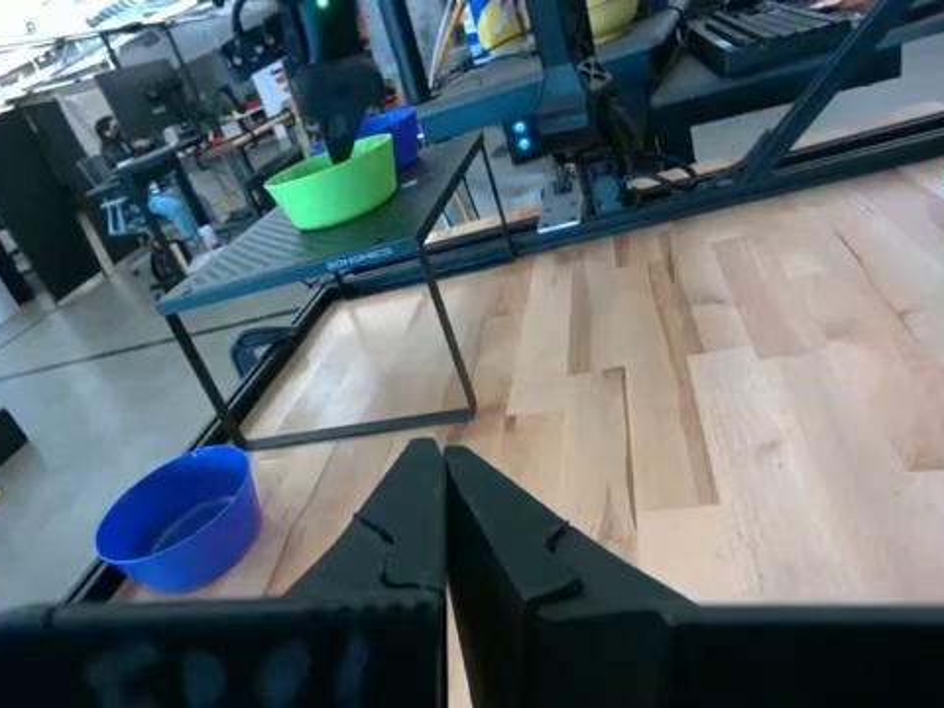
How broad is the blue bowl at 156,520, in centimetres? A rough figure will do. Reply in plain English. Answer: To grasp the blue bowl at 156,520, the gripper must open about 11 cm.
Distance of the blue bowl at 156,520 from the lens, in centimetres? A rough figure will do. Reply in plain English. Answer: Looking through the camera, the blue bowl at 156,520 is about 50 cm away.
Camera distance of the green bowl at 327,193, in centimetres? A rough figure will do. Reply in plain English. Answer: From the lens, the green bowl at 327,193 is about 52 cm away.
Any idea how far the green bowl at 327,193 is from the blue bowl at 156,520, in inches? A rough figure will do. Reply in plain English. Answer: A straight line from the green bowl at 327,193 to the blue bowl at 156,520 would be 12 in long.
